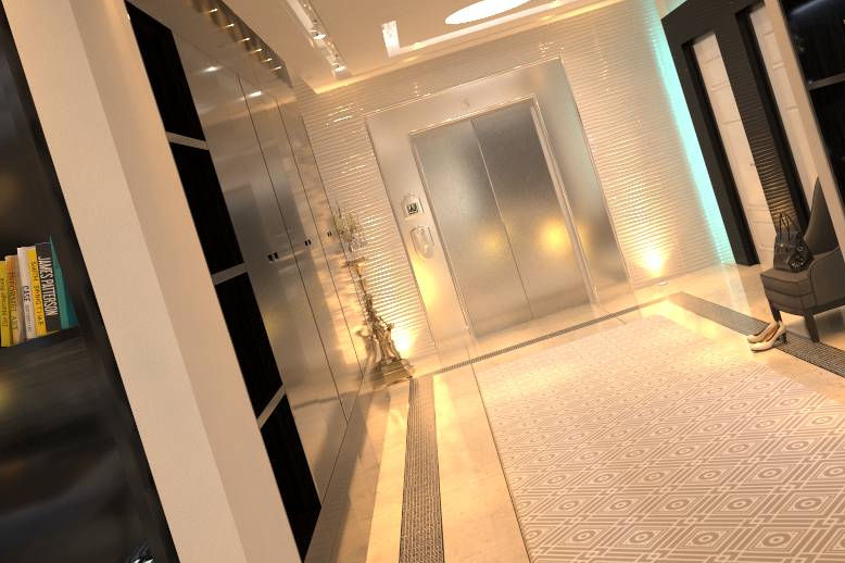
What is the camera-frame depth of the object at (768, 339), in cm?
559.5
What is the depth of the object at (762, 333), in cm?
578.6
